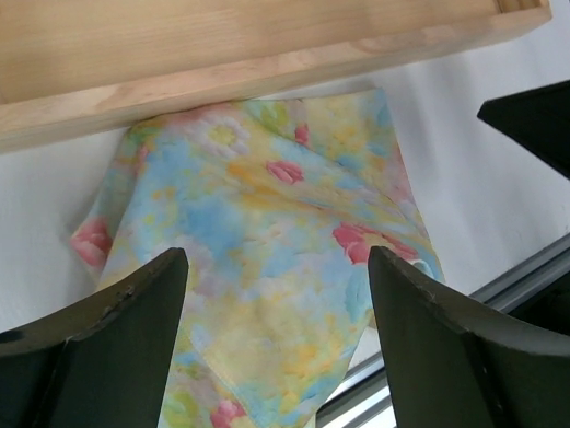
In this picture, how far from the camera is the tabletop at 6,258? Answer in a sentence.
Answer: It's roughly 11.2 inches from the lens.
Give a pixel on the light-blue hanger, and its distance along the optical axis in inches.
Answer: I don't see any light-blue hanger in this image.
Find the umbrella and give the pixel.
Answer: I'd need a view that shows the umbrella, and this one doesn't.
